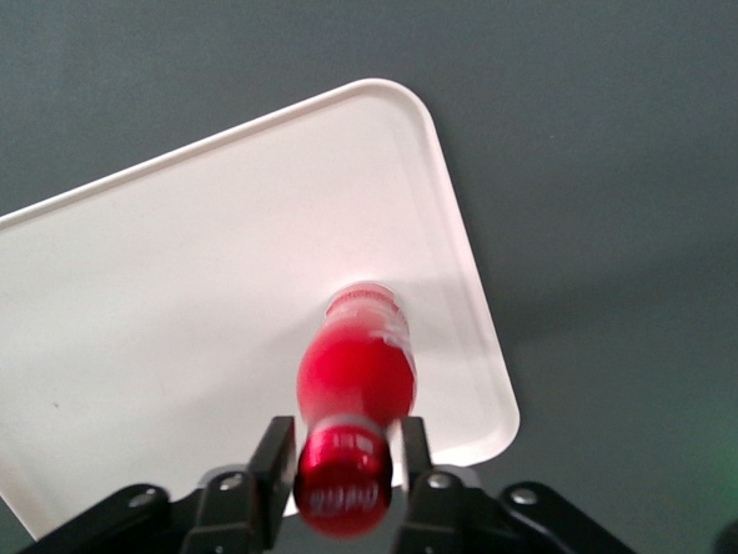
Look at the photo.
(1) Depth of the bottle located at (355, 377) from the viewer? Give it in centimetres. Round it.
Solution: 16
(2) From where this photo was taken, how far away is the surface at (347, 428)? Give it in centimetres. Round it.
Solution: 13
(3) Give the depth of the tray located at (154, 291) relative to the camera. Give it in centimetres. Round it.
Solution: 30
(4) So how far away from us is the surface at (603, 241) in this picture? Give it in centimetres. Round it.
Solution: 29
